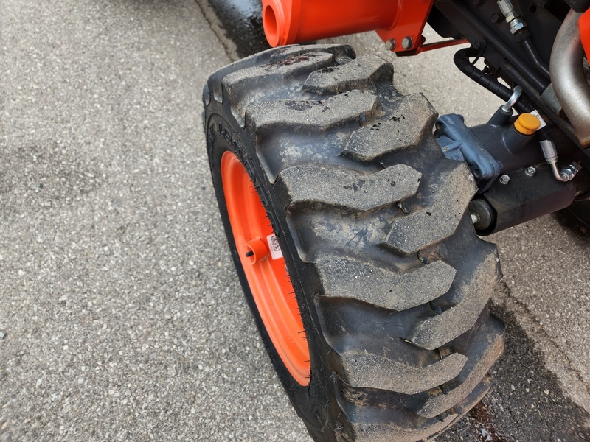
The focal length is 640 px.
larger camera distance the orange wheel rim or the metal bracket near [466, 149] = the orange wheel rim
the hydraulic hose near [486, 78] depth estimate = 0.827 m
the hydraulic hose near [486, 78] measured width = 0.017 m
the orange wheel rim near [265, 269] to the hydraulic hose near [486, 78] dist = 0.426 m
